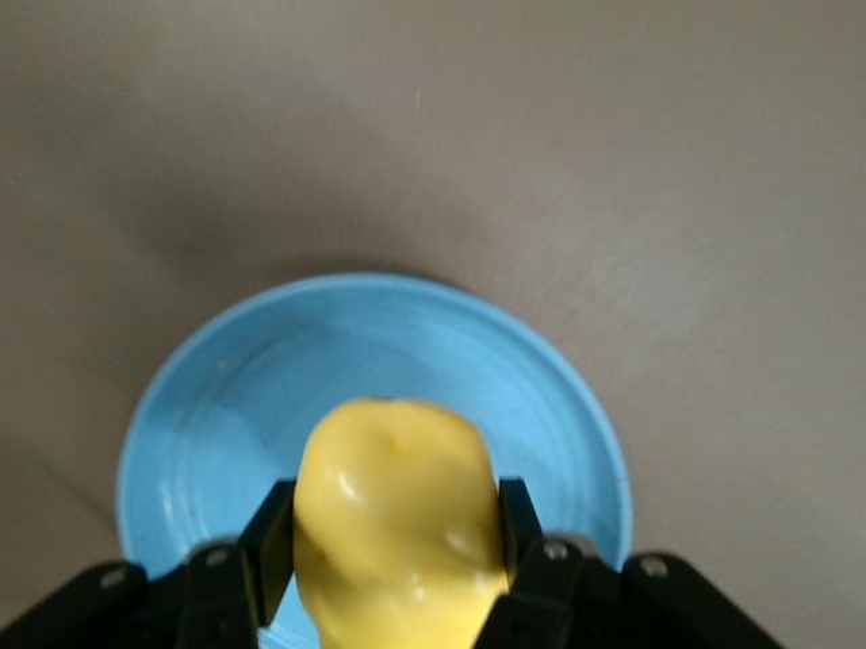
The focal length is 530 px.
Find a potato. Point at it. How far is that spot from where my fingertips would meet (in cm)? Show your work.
Where the fingertips would meet: at (401, 517), depth ≈ 16.4 cm
Potato: at (394, 521), depth ≈ 12.9 cm
Ahead = object depth − fingertip depth = 12.9 − 16.4 = -3.5 cm
Right of the fingertips ≈ 0.0 cm
Down from the fingertips ≈ -1.2 cm
Straight-line distance = √(ahead² + right² + down²) = √((-3.5)² + 0.0² + (-1.2)²) = 3.7 cm
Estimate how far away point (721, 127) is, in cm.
19.2
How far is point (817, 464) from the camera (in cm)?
21.1
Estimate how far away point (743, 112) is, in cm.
19.1
